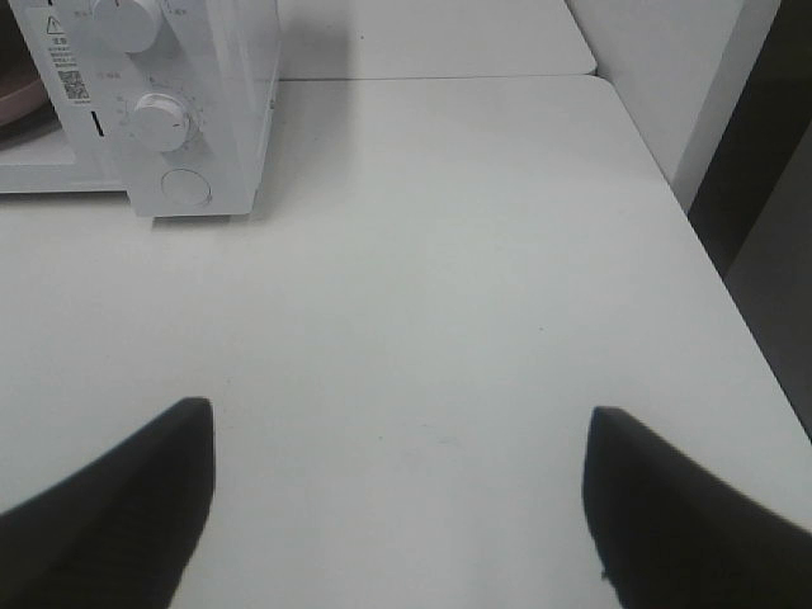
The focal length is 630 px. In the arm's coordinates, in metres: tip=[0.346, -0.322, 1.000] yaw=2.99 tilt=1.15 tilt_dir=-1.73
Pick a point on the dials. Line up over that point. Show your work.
Dials: pixel (163, 119)
Where the gripper would land: below the picture
Gap right in the picture ≈ -0.153 m
Gap up in the picture ≈ 0.315 m
Picture right, in the arm's axes = (cos(yaw), sin(yaw)) = (cos(2.99), sin(2.99)) = (-0.989, 0.151)
Picture up, in the arm's axes = (-sin(yaw), cos(yaw)) = (-0.151, -0.989)
Move = gap right × picture right + gap up × picture up = -0.153 × (-0.989, 0.151) + 0.315 × (-0.151, -0.989) = (0.104, -0.335) m
New position = tip + move = (0.346, -0.322) + (0.104, -0.335) = (0.450, -0.657) m
Distance to move = √(0.104² + (-0.335)²) = 0.351 m
Lined up already (within 0.02 m)? 0.351 ≥ 0.02, so no
